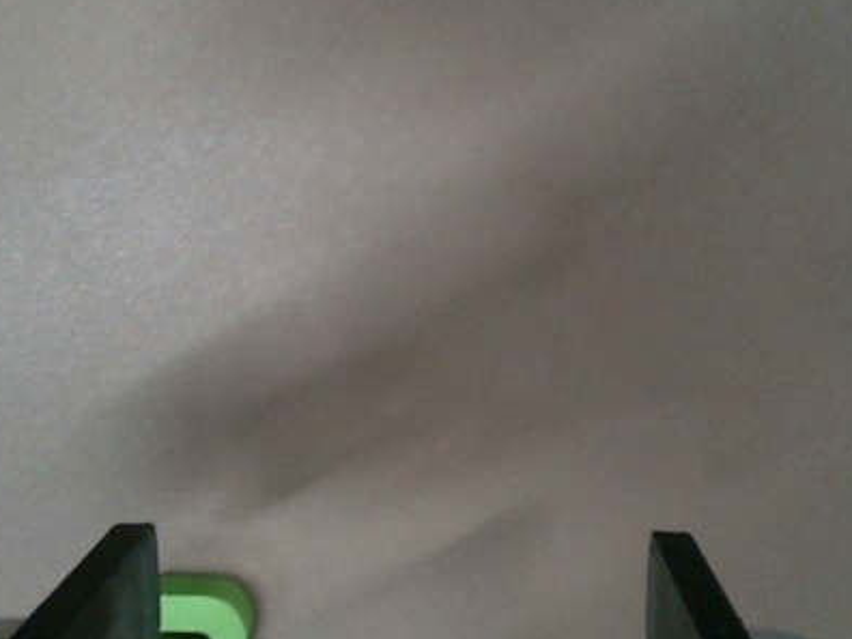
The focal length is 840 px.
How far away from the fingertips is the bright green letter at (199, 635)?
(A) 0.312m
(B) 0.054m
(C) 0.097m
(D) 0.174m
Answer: B
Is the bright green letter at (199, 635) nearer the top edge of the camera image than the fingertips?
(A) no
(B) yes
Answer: A
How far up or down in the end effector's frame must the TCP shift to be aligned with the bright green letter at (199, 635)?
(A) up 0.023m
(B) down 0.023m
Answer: B
